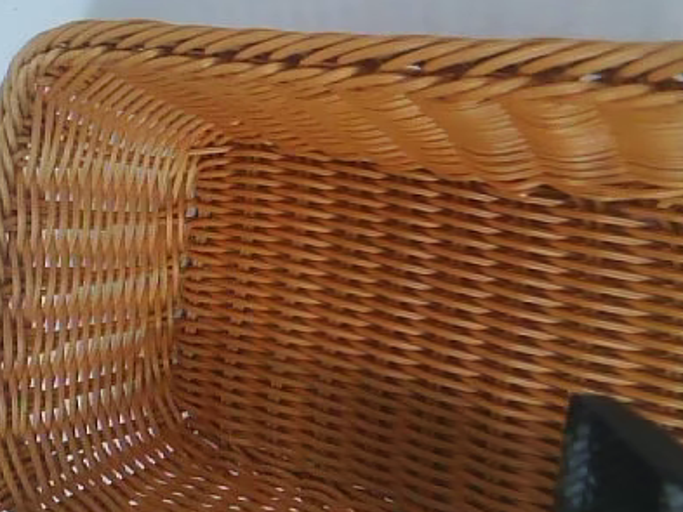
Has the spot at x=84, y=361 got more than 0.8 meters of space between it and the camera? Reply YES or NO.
NO.
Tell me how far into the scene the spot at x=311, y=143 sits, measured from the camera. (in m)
Around 0.313 meters.
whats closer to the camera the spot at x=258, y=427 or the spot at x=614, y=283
The spot at x=614, y=283.
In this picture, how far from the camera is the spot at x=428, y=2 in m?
Around 0.315 meters.
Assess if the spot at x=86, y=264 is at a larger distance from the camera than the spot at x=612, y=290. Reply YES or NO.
YES.
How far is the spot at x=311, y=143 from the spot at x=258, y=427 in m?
Around 0.111 meters.
